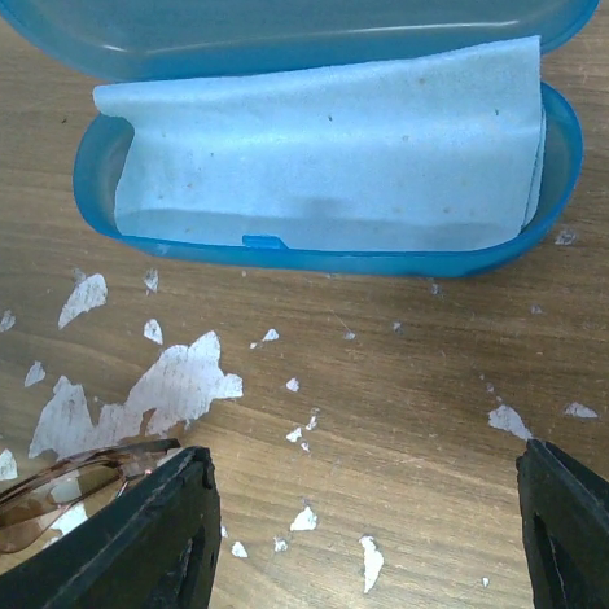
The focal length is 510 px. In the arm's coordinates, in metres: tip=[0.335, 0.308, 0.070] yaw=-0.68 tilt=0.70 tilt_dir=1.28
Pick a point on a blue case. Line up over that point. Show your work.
Blue case: at (112, 33)
Spot straight below the gripper: (427, 443)
Offset right in the picture ≈ -0.080 m
Offset up in the picture ≈ 0.118 m
Picture right, in the arm's axes = (cos(yaw), sin(yaw)) = (cos(-0.68), sin(-0.68)) = (0.778, -0.629)
Picture up, in the arm's axes = (-sin(yaw), cos(yaw)) = (0.629, 0.778)
Move = offset right · picture right + offset up · picture up = -0.080 · (0.778, -0.629) + 0.118 · (0.629, 0.778) = (0.012, 0.142) m
New position = tip + move = (0.335, 0.308) + (0.012, 0.142) = (0.347, 0.450) m
Distance to move = √(0.012² + 0.142²) = 0.143 m
Already lined up (within 0.02 m)? 0.143 ≥ 0.02, so no
